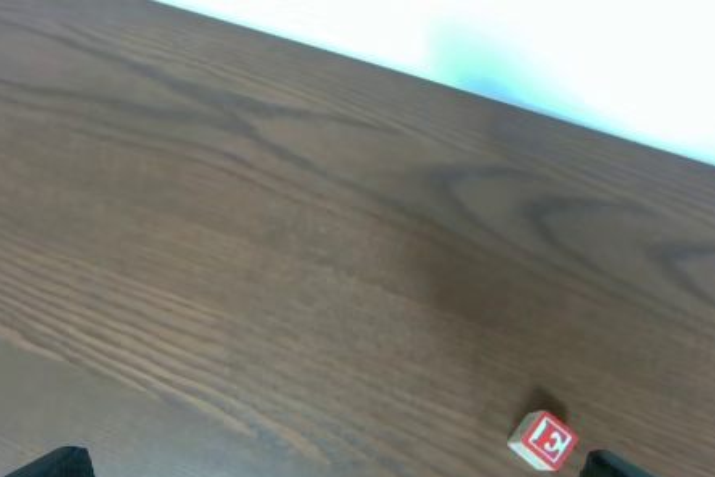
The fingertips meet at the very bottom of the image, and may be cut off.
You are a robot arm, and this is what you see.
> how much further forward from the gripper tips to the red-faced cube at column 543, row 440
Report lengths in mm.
207 millimeters
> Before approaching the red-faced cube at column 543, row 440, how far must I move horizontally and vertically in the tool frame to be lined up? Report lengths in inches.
Right 5.8 inches, down 7.0 inches
